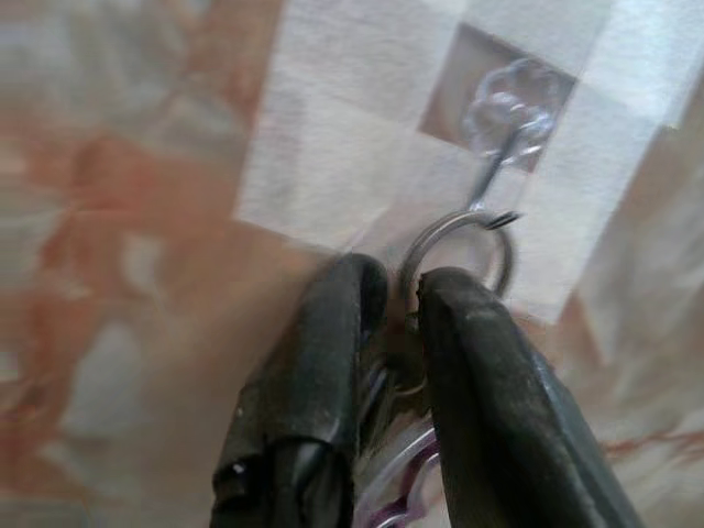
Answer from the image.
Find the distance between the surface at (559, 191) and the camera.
About 0.115m.
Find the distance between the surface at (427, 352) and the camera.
About 0.090m.
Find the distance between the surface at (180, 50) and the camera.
About 0.080m.
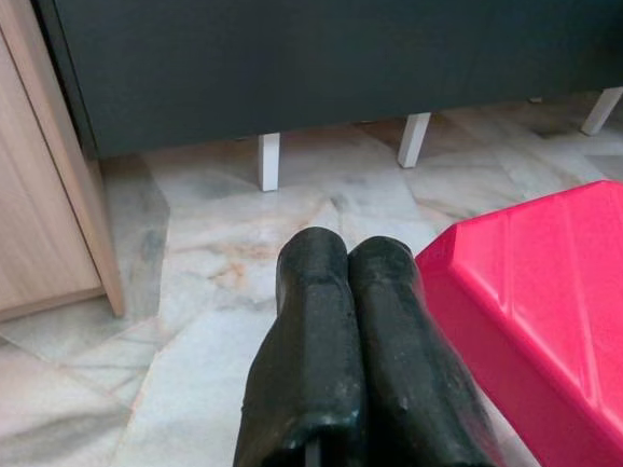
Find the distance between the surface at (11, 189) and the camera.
About 0.538m.
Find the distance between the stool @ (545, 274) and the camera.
About 0.324m.
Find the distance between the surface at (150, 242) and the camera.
About 0.919m.
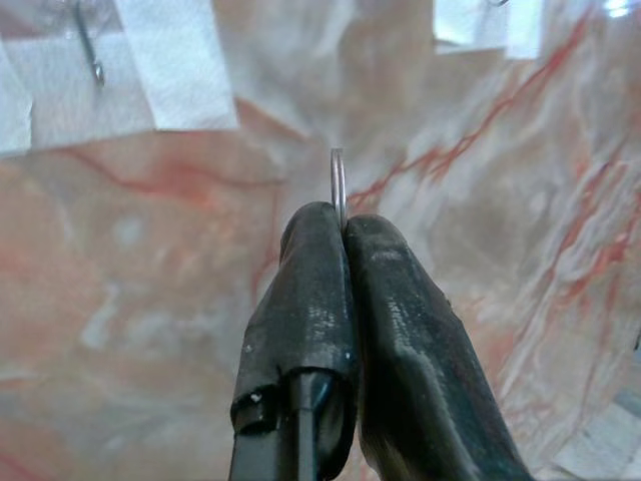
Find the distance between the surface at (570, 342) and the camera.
About 0.478m.
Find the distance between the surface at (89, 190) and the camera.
About 0.152m.
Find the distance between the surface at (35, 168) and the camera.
About 0.140m.
